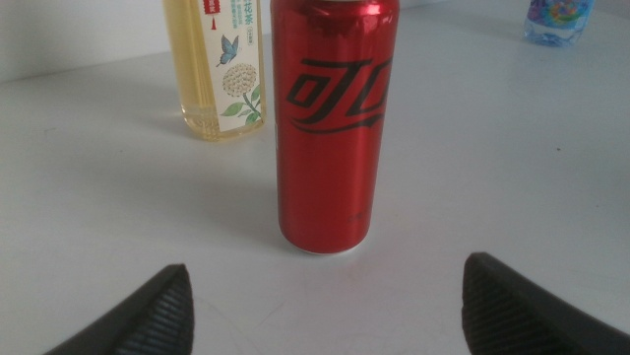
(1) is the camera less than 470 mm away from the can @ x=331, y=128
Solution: Yep
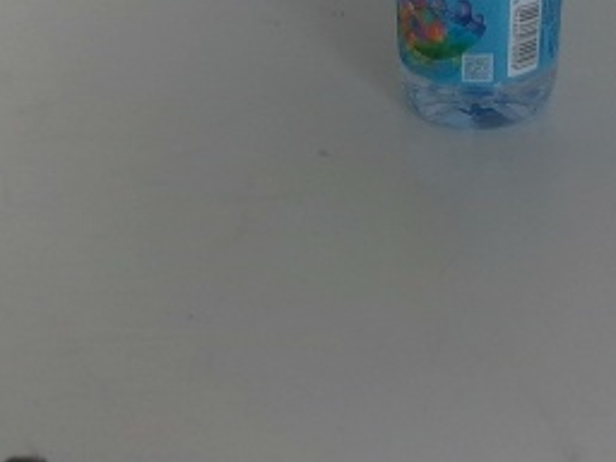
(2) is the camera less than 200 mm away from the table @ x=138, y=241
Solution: Nope
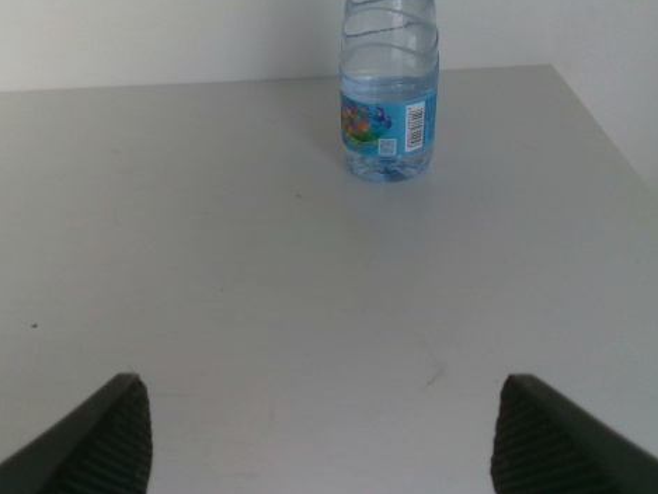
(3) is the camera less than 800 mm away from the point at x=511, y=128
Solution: Yep
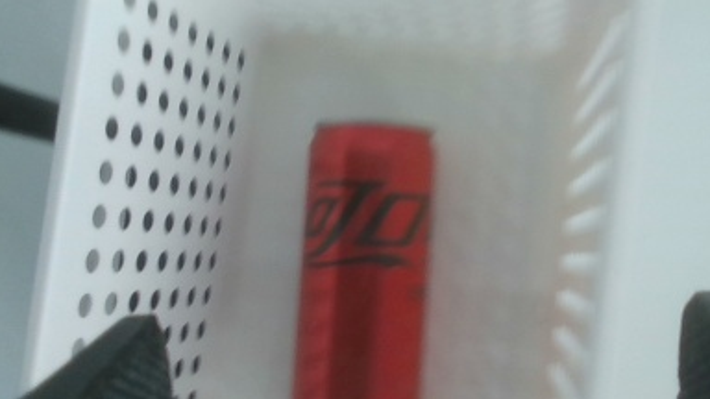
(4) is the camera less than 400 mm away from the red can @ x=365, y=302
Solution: Yep
